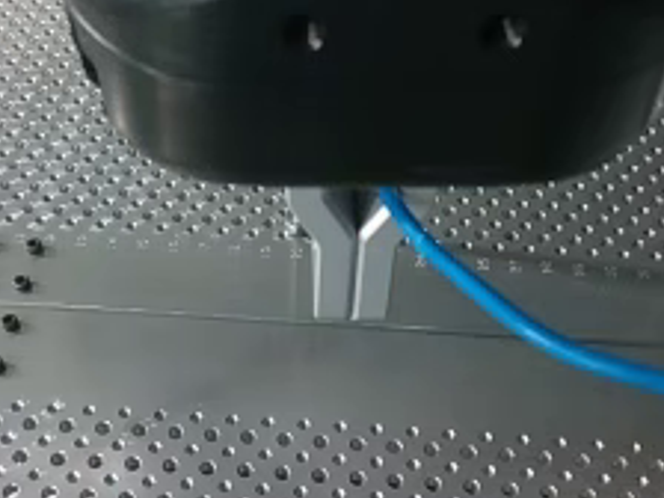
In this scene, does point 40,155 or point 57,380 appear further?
point 40,155

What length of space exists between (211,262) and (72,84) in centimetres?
20.8

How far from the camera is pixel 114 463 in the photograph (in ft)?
1.554

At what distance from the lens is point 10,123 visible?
2.108ft

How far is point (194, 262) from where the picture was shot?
22.38 inches

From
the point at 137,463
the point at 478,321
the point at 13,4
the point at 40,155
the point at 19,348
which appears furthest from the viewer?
the point at 13,4

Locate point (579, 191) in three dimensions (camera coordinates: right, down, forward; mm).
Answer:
(169, -40, 629)

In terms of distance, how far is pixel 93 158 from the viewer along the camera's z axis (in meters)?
0.625

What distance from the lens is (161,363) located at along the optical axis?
20.34 inches

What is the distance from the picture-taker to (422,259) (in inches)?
22.90

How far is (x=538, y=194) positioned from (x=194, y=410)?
0.283m

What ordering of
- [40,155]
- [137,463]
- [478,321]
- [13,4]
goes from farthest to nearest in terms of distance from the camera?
[13,4] → [40,155] → [478,321] → [137,463]

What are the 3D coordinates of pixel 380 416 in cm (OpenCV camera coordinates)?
(2.7, 9.4, 50.4)

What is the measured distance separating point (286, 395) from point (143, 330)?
0.096 metres

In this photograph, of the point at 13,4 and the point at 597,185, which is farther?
the point at 13,4

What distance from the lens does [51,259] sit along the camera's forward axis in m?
0.563

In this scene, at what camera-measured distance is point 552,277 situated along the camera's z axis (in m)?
0.577

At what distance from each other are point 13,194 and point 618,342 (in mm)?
399

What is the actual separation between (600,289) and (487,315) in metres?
0.076

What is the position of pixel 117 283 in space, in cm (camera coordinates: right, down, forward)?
(-13.4, 2.1, 55.4)

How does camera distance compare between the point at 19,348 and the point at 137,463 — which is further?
the point at 19,348

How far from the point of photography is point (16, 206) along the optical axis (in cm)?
59.1

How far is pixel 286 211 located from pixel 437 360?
14.7cm
